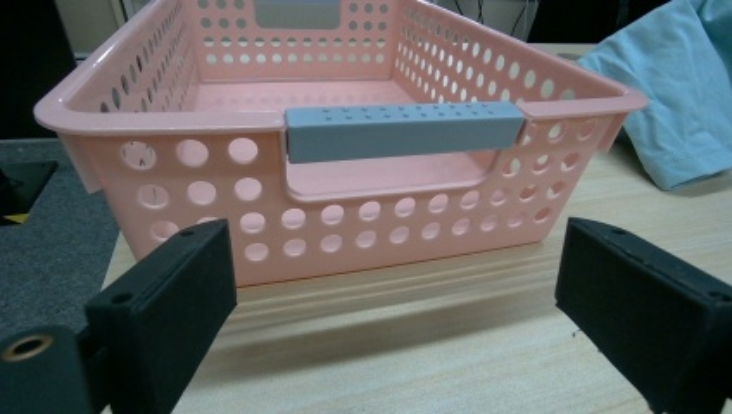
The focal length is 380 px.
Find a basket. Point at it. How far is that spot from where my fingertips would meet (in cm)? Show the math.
Where the fingertips would meet: pixel (399, 228), depth ≈ 11.2 cm
Basket: pixel (354, 125), depth ≈ 10.8 cm
Forward = object depth - fingertip depth = 10.8 - 11.2 = -0.4 cm
Right of the fingertips ≈ -1.3 cm
Down from the fingertips ≈ -3.0 cm
Distance = sqrt(forward^2 + right^2 + down^2) = sqrt((-0.4)^2 + (-1.3)^2 + (-3.0)^2) = 3.3 cm
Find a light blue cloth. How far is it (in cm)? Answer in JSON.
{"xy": [667, 56], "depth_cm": 28.0}
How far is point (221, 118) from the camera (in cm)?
10.4
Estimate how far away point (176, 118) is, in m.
0.103
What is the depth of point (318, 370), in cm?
13.3
